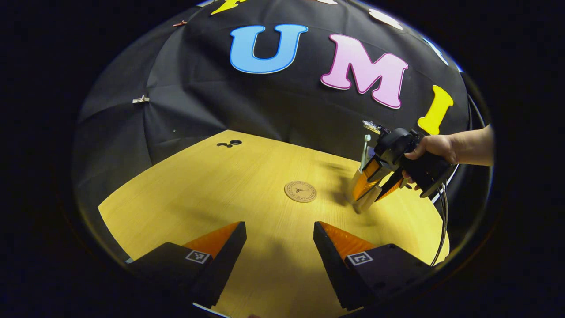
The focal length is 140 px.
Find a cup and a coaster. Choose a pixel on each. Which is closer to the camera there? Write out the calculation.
Cup: at (368, 201), depth ≈ 28.5 cm
Coaster: at (299, 191), depth ≈ 36.6 cm
Compare the depths: 28.5 < 36.6
Closer: cup
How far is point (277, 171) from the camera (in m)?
0.445
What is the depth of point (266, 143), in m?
0.631
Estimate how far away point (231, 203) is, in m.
0.288
